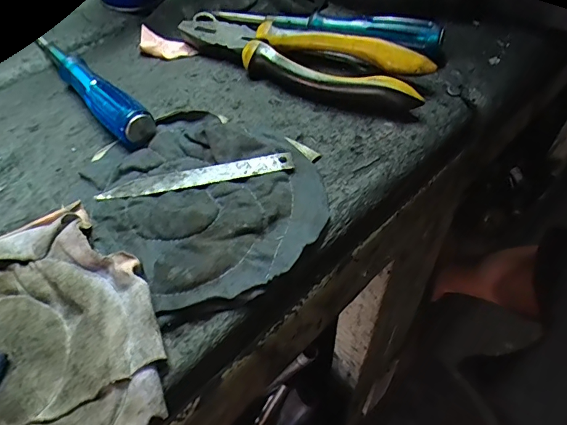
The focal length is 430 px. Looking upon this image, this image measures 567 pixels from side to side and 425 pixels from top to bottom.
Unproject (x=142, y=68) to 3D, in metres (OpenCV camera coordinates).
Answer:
(-0.117, -0.119, 0.360)

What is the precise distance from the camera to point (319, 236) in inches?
9.77

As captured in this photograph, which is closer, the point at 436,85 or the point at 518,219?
the point at 436,85

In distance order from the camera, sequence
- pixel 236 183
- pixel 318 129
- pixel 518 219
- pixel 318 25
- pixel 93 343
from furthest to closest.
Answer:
1. pixel 518 219
2. pixel 318 25
3. pixel 318 129
4. pixel 236 183
5. pixel 93 343

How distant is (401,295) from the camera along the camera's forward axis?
1.597ft

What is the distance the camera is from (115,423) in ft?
0.631

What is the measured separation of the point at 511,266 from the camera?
62.1 cm

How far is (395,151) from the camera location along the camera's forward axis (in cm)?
28.5

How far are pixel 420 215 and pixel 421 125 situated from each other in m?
0.077

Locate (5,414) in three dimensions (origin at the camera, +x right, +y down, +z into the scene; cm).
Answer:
(-12.1, 8.8, 18.8)

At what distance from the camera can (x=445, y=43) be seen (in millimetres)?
343

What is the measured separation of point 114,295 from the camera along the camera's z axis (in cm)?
22.2

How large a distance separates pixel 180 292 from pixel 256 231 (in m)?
0.053

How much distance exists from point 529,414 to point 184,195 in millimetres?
529

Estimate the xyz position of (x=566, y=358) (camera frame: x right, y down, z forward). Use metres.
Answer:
(0.321, 0.166, 0.493)

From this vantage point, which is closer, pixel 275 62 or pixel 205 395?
pixel 205 395

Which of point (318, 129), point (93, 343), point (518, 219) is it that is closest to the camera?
point (93, 343)

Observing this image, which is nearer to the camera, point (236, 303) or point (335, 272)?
point (236, 303)

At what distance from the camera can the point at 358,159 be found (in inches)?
11.12

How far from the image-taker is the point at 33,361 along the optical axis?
0.670 ft

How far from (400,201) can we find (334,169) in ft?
0.175

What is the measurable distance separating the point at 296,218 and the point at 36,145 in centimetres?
19.8

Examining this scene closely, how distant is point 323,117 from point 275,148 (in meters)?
0.052
